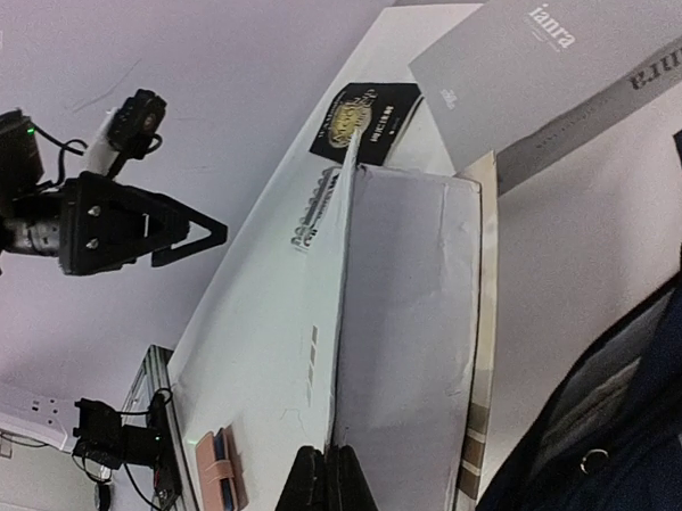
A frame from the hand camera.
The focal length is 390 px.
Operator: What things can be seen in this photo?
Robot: Boxes, robot arms, a black card, a pinkish-brown item, dark clothing
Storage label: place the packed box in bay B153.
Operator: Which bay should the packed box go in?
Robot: B153
Operator: Which one's further back, the spot at [530, 330] or the small black booklet at [364, 120]?
Robot: the small black booklet at [364, 120]
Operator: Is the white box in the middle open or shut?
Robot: Partly open
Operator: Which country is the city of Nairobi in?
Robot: Kenya
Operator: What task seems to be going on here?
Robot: A robot gripper seems to be handling the raised flap of a white box.
